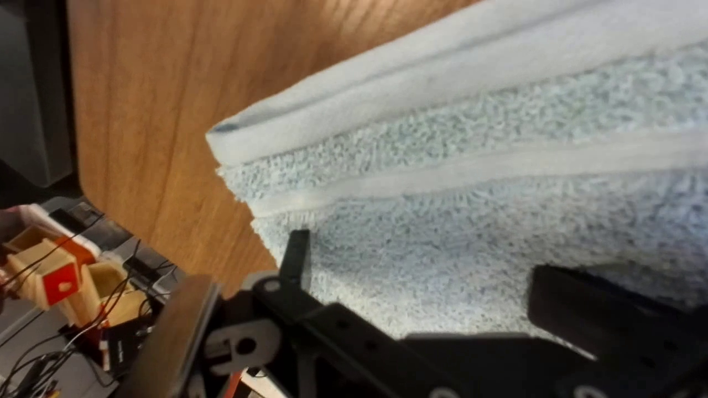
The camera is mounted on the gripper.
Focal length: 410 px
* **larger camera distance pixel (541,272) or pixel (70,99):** pixel (70,99)
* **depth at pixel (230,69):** 146 millimetres
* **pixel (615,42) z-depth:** 94 millimetres
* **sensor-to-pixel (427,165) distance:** 124 millimetres
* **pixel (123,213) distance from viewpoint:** 238 millimetres
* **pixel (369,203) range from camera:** 137 millimetres
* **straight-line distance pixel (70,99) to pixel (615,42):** 223 millimetres
